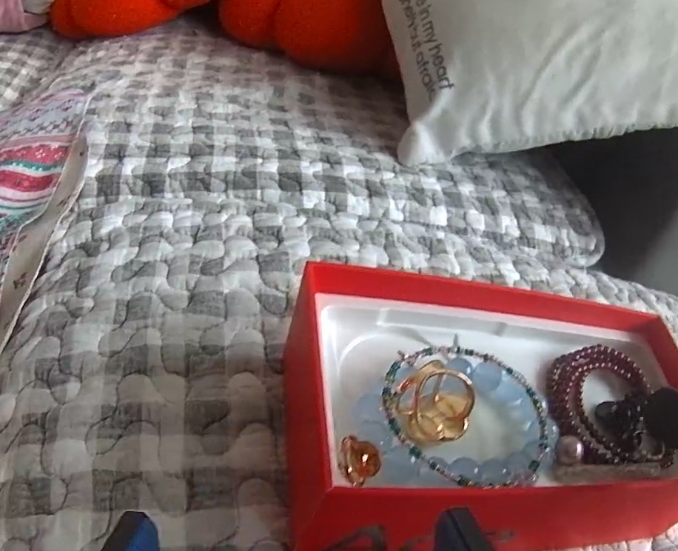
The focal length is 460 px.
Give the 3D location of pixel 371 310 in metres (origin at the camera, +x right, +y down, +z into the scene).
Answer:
(0.013, 0.013, 0.210)

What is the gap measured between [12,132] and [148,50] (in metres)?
0.234

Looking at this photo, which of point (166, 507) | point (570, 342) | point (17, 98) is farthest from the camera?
point (17, 98)

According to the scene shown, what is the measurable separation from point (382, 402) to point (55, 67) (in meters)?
0.590

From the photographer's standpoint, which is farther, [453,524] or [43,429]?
[43,429]

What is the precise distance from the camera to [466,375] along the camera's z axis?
0.641 feet

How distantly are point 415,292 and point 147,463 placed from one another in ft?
0.398

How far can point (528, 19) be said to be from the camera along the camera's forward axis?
1.252 feet

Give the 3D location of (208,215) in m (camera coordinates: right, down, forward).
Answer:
(-0.075, -0.036, 0.312)

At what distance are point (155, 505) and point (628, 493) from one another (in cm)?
16.7

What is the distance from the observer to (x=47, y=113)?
1.260ft

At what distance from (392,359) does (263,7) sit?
1.635 feet

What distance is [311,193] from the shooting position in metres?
0.375

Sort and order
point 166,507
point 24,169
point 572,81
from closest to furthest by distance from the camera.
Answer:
point 166,507 → point 24,169 → point 572,81

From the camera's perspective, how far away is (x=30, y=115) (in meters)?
0.387

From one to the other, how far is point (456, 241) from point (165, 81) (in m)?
0.317

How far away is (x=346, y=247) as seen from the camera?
1.011 ft

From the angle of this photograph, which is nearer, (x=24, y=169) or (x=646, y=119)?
(x=24, y=169)

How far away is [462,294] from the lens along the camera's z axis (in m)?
0.218

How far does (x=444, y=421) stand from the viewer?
17.7cm

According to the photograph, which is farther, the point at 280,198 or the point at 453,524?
the point at 280,198

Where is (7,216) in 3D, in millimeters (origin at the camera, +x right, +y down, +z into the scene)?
(-215, -47, 311)

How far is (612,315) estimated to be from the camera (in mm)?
232
